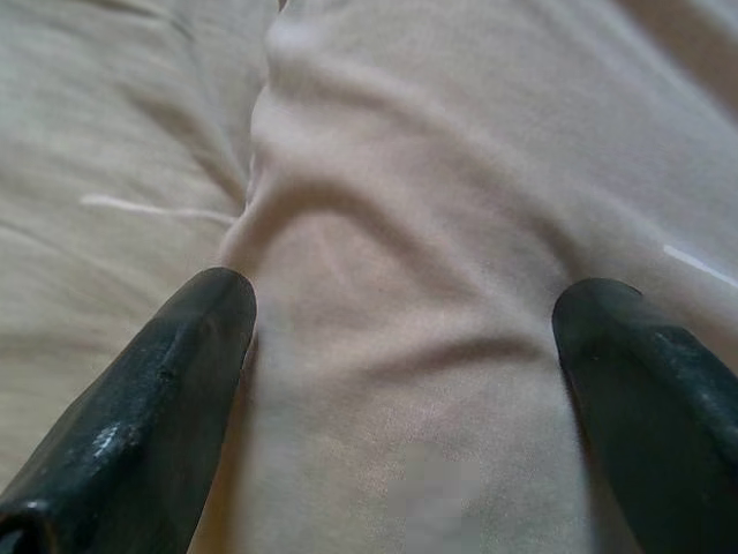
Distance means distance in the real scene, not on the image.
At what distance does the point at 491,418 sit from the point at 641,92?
0.078 metres

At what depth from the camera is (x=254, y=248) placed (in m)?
0.120

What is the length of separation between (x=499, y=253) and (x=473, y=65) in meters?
0.043

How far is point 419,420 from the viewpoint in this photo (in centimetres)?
9.0

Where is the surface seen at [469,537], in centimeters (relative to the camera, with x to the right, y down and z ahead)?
(1.6, 4.4, 7.9)

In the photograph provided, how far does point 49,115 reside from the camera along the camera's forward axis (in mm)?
158

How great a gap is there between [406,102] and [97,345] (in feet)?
0.396

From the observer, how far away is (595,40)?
0.341 ft

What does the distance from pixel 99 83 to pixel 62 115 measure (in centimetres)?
1.8

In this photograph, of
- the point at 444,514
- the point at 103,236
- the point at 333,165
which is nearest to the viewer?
the point at 444,514

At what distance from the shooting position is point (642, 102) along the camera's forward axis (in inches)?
3.98

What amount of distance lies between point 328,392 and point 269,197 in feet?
0.173

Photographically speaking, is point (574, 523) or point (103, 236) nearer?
point (574, 523)

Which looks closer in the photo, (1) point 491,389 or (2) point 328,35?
(1) point 491,389

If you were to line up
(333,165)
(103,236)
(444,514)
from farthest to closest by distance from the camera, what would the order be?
(103,236) > (333,165) > (444,514)

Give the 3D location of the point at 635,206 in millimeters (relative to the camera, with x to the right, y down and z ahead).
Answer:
(55, -15, 98)

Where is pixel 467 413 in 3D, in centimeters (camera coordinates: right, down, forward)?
(1.7, 2.5, 8.7)

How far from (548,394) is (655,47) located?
0.083 meters

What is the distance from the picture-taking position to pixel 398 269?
9.9 cm

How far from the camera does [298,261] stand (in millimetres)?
109

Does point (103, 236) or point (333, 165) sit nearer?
point (333, 165)

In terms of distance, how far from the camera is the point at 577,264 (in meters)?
0.098

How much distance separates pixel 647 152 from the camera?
10.0 cm
